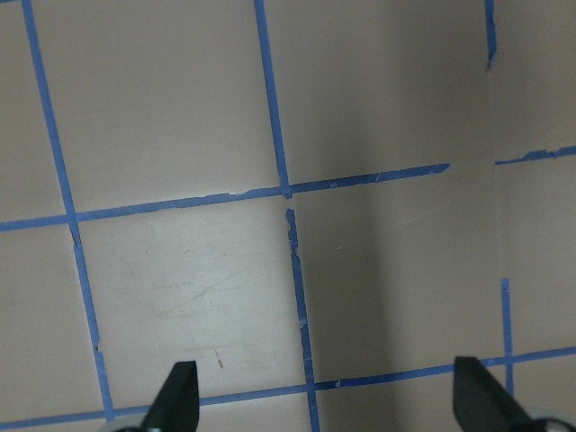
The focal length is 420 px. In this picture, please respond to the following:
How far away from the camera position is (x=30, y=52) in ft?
1.452

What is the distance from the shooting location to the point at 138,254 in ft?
1.569

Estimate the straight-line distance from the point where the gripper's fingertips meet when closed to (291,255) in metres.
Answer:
0.325

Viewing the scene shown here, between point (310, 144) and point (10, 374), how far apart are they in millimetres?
448

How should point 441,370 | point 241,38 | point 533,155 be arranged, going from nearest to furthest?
point 241,38, point 533,155, point 441,370

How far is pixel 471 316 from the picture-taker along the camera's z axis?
50.4 centimetres

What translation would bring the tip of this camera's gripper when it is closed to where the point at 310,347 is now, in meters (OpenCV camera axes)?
(0.011, 0.101, 0.341)

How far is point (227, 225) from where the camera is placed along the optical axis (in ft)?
1.566

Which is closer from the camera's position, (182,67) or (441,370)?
(182,67)

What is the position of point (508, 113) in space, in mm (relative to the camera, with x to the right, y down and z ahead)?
(245, -115, 471)

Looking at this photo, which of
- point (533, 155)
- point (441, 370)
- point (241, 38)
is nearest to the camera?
point (241, 38)

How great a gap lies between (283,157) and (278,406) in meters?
0.302

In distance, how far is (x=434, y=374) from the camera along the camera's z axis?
512mm

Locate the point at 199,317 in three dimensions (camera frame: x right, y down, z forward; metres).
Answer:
(-0.109, 0.120, 0.491)

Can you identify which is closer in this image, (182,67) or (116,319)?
(182,67)

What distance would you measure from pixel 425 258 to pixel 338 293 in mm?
110

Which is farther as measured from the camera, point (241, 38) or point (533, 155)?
point (533, 155)

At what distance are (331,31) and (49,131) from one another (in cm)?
32.8

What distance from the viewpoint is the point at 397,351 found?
50.6cm

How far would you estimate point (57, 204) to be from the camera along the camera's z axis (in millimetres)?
466

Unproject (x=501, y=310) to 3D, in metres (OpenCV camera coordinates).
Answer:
(0.254, 0.115, 0.504)

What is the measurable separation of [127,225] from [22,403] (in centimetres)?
25.7

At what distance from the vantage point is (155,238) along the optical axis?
0.476 meters

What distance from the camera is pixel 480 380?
0.415 ft

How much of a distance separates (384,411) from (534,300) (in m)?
0.228

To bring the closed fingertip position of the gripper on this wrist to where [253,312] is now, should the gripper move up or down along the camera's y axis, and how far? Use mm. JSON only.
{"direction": "down", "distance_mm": 57}

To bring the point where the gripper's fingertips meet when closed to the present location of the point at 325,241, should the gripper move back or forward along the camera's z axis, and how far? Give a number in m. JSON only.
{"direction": "forward", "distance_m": 0.324}
